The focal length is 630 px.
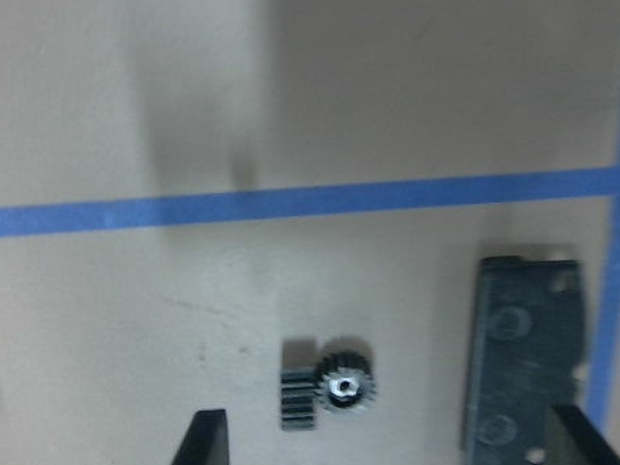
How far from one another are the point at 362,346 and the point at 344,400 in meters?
0.021

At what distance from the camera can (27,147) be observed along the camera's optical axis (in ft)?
0.640

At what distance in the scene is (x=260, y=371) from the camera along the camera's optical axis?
231 millimetres

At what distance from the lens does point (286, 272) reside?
215mm

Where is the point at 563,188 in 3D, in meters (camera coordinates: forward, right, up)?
(0.207, 0.085, 0.015)

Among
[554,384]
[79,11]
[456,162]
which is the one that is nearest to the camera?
[79,11]

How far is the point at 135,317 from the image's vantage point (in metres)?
0.220

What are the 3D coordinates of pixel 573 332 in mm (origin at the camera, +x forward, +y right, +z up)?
(219, 92, -35)

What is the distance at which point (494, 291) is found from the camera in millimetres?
211

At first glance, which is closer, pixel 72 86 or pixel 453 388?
pixel 72 86

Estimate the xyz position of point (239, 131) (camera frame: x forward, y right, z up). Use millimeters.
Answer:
(195, -22, 31)

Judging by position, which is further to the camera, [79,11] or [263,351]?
[263,351]

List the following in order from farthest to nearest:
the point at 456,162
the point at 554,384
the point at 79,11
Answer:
1. the point at 554,384
2. the point at 456,162
3. the point at 79,11

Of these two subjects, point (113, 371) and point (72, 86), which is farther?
point (113, 371)

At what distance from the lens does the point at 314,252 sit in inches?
8.38

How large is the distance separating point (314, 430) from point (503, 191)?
0.373ft

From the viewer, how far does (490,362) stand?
222mm

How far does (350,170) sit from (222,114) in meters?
0.044

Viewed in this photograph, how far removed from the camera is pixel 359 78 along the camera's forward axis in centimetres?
19.0

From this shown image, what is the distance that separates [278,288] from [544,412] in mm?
109

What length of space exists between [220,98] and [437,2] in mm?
71

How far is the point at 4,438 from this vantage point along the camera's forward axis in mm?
237

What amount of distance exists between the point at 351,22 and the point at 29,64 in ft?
0.311
